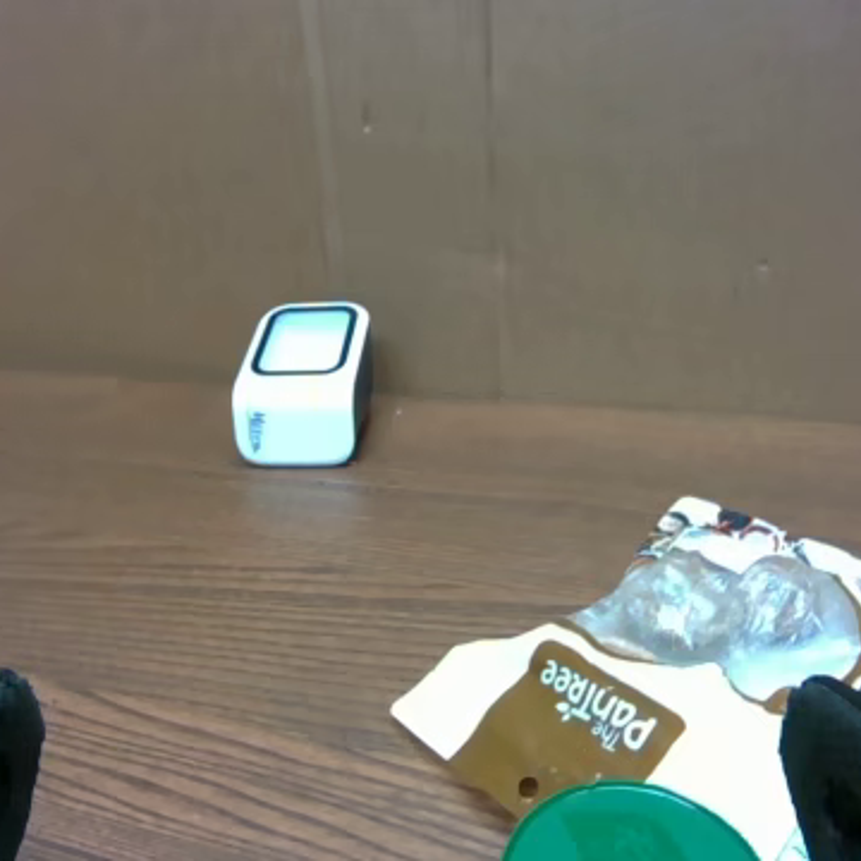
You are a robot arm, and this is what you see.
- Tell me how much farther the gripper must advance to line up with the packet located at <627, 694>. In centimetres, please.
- Approximately 15.4 centimetres.
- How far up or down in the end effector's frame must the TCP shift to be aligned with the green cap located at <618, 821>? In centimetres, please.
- Move 9.7 centimetres down.
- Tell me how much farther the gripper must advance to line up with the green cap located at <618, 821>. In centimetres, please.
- Approximately 6.2 centimetres.
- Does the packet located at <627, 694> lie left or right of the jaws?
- From what I can see, right.
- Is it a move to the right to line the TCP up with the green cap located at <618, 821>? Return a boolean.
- True
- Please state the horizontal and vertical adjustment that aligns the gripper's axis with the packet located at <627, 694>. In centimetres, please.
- Move the gripper 7.9 centimetres right and 14.3 centimetres down.
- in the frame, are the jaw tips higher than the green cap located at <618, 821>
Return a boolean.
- True.
